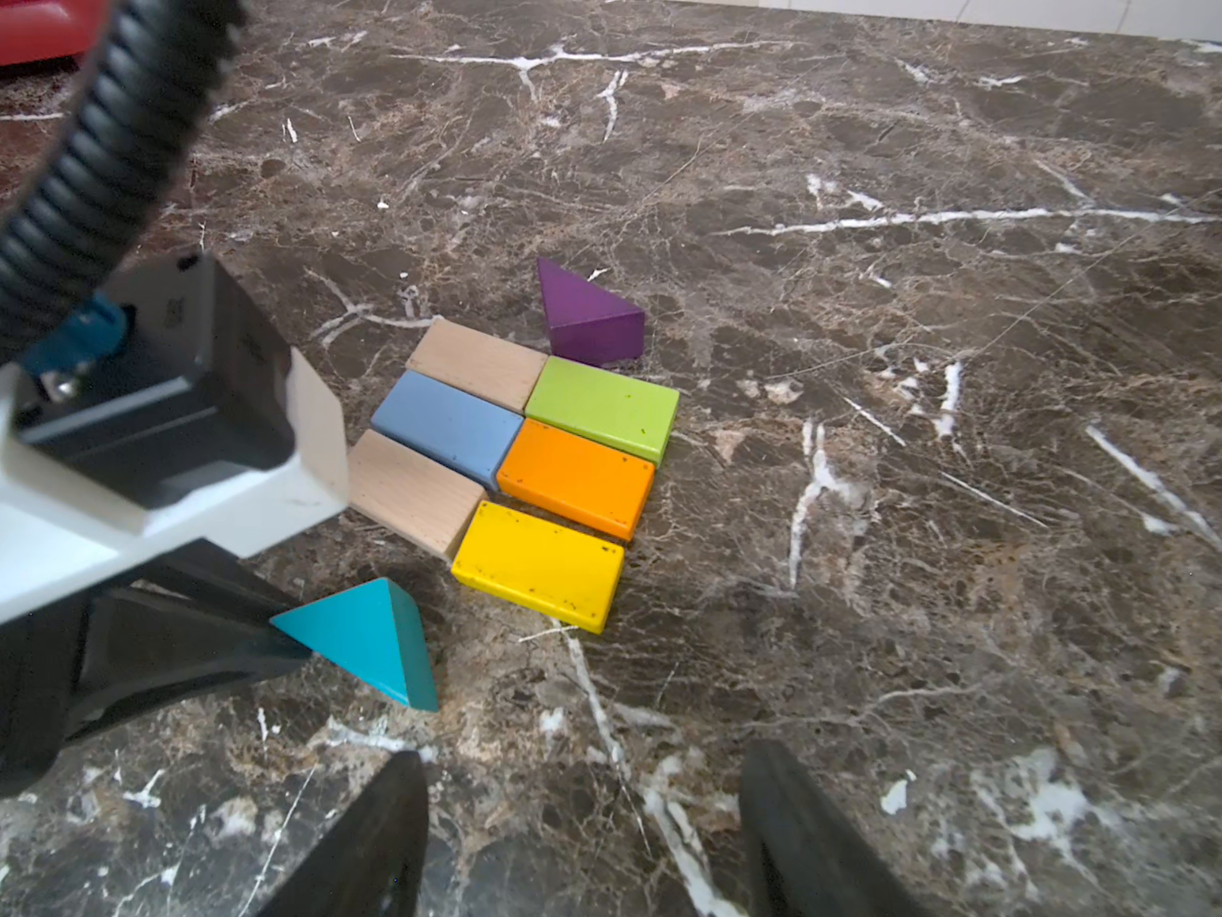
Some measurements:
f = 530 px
At full length, the green brick @ (x=618, y=411) measures close to 0.060 m.
Based on the photo, the length of the orange brick @ (x=566, y=474) is estimated at 0.058 m.
The span of the yellow brick @ (x=535, y=562) along its longest direction is 0.059 m.
The straight-line distance between the green brick @ (x=618, y=411) and the yellow brick @ (x=535, y=562) is 0.069 m.
Seen from the camera, the orange brick @ (x=566, y=474) lies at a depth of 0.211 m.
Edge to edge, the green brick @ (x=618, y=411) spans 0.030 m.
A gripper closing on the orange brick @ (x=566, y=474) needs an opening of about 0.031 m.
